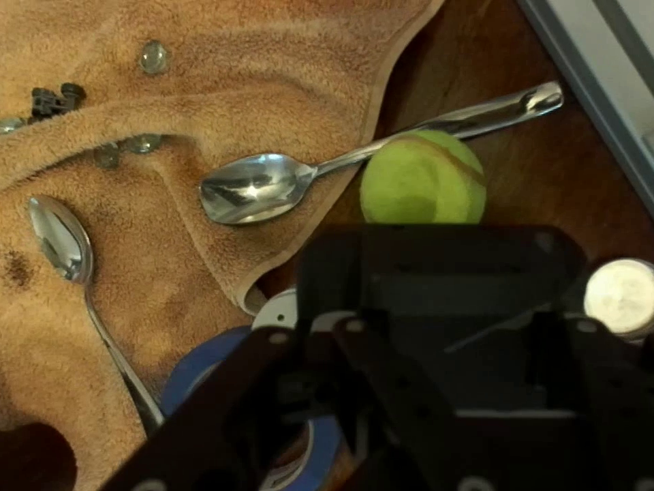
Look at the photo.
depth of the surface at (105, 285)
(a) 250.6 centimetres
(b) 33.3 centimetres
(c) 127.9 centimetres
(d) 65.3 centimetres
(b)
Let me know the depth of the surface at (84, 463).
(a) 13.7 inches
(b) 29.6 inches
(a)
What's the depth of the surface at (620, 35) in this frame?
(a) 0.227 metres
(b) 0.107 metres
(a)
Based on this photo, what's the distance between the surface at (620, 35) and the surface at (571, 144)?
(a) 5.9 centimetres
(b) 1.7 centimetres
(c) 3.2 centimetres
(a)
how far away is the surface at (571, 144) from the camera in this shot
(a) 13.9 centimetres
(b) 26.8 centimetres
(b)
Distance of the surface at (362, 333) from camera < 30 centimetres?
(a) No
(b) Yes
(b)
